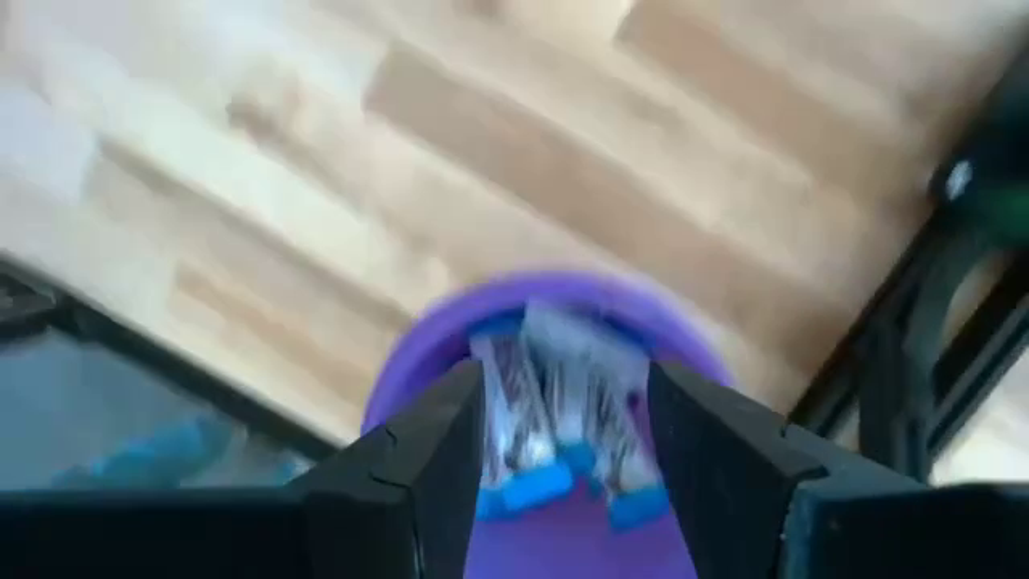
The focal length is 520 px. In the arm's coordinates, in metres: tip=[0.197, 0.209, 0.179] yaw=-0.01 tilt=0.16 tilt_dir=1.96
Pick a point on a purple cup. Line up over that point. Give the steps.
Purple cup: pixel (547, 296)
Going straight down, the gripper lands at: (569, 294)
Offset right in the picture ≈ -0.008 m
Offset up in the picture ≈ -0.001 m
Picture right, in the arm's axes = (cos(yaw), sin(yaw)) = (cos(-0.01), sin(-0.01)) = (1.000, -0.010)
Picture up, in the arm's axes = (-sin(yaw), cos(yaw)) = (0.010, 1.000)
Move = offset right × picture right + offset up × picture up = -0.008 × (1.000, -0.010) + (-0.001) × (0.010, 1.000) = (-0.008, -0.001) m
New position = tip + move = (0.197, 0.209) + (-0.008, -0.001) = (0.189, 0.208) m
Length of the move = √((-0.008)² + (-0.001)²) = 0.008 m
Lined up before moving (within 0.02 m)? 0.008 < 0.02, so yes
